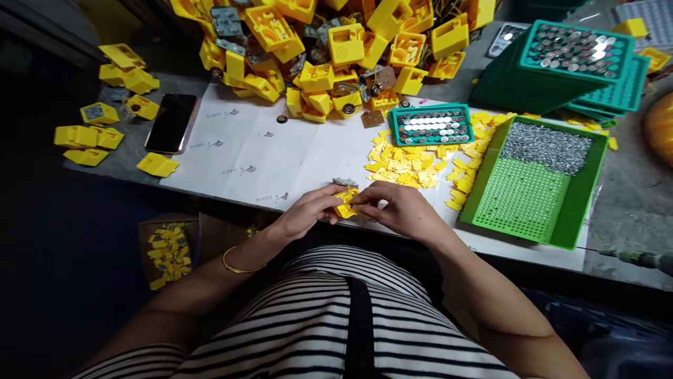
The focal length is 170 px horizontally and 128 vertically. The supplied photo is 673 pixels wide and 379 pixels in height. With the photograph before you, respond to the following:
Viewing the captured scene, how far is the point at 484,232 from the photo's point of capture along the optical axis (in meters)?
0.280

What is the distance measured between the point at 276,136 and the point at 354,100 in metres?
0.164

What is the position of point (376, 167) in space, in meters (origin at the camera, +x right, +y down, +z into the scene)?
(0.063, -0.052, 0.302)

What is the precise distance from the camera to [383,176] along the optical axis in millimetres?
301

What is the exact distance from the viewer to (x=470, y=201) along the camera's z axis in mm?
276

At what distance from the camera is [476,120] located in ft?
0.988

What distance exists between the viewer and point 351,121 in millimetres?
320

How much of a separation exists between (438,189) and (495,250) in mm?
161

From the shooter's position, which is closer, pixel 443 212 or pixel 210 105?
pixel 443 212

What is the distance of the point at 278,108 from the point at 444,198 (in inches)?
15.06

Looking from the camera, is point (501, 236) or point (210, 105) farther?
point (210, 105)

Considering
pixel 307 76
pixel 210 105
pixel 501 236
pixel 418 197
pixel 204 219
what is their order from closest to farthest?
pixel 418 197, pixel 307 76, pixel 501 236, pixel 210 105, pixel 204 219

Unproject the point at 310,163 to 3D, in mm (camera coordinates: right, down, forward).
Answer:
(-56, -63, 314)

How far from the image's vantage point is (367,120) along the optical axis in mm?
312

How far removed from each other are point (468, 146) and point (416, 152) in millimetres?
94

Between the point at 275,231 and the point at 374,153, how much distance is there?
0.755 ft

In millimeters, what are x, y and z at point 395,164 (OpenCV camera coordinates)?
(96, -59, 297)

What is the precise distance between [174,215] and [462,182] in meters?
1.193

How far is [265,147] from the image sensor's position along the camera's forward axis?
32.5 cm

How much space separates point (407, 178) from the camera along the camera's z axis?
0.296 meters

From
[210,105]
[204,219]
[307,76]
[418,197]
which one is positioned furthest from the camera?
[204,219]

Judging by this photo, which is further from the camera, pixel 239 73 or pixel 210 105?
pixel 210 105

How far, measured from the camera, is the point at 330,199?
21.5 cm
